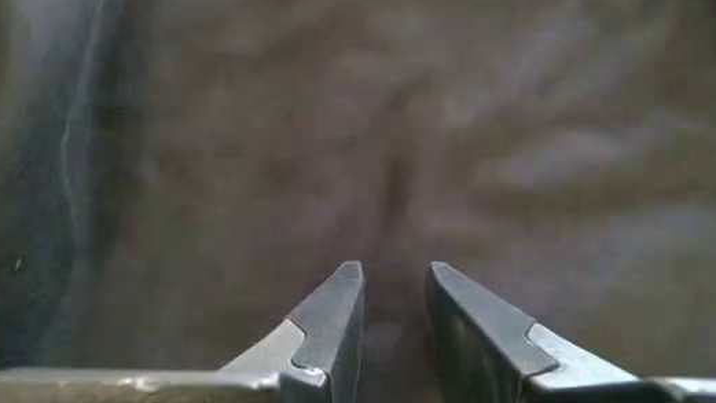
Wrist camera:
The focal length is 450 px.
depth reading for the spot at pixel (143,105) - 4.8 in
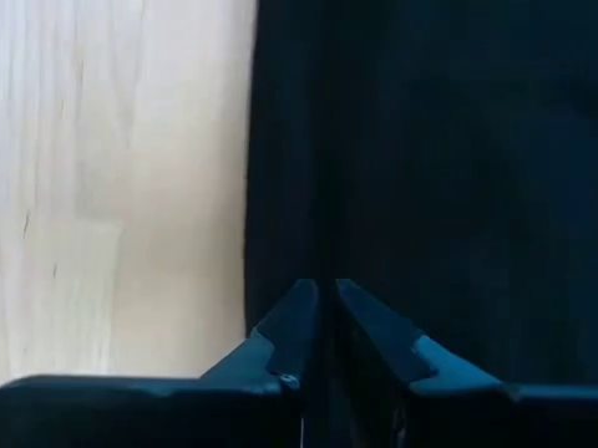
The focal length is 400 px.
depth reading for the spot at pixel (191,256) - 4.4 in
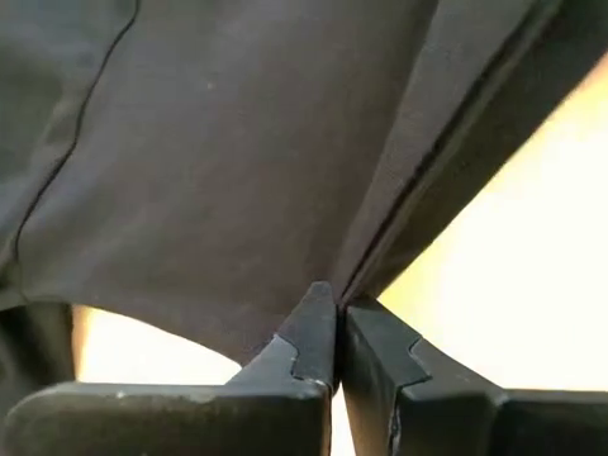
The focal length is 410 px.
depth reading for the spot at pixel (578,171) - 5.5 in
